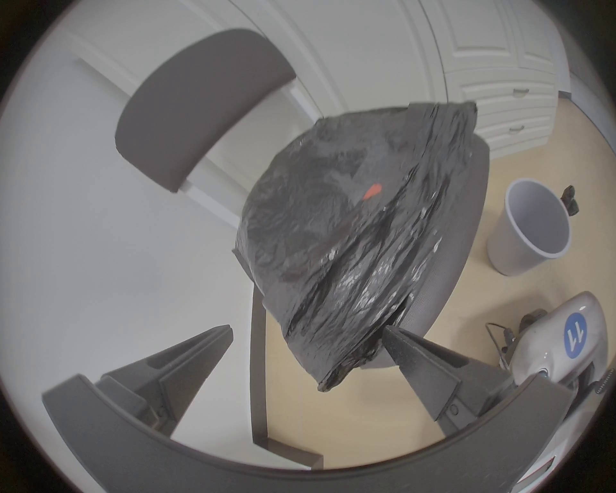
Question: What distance is the spot at (375, 377) from the camera at?
Answer: 17.4 inches

Question: Which sits further from the lens, the spot at (261, 111) or the spot at (166, 185)?
Answer: The spot at (261, 111)

Question: Can you tell how far the spot at (252, 326) is from the camera?
Answer: 28.9 inches

